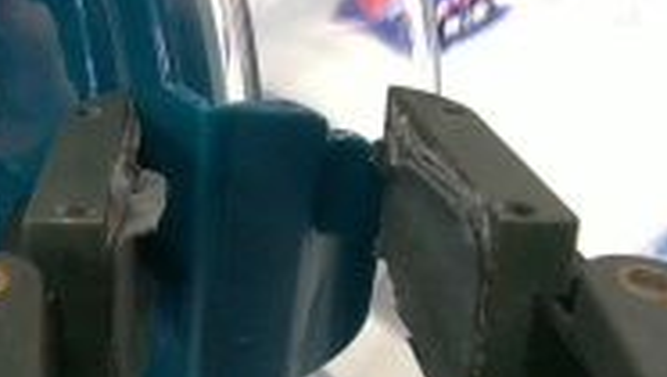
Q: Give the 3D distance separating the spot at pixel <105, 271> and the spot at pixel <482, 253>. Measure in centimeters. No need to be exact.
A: 3 cm
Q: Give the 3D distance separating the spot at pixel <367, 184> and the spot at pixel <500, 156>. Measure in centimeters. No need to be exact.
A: 2 cm
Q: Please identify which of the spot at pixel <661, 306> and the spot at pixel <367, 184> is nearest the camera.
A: the spot at pixel <661, 306>
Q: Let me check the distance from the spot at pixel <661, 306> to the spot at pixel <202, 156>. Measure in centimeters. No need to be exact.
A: 5 cm
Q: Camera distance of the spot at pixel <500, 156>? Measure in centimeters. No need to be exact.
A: 9 cm
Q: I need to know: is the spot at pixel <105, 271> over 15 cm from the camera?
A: no
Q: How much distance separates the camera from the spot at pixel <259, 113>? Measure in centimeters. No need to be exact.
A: 9 cm
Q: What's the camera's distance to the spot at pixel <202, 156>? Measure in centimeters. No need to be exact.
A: 9 cm
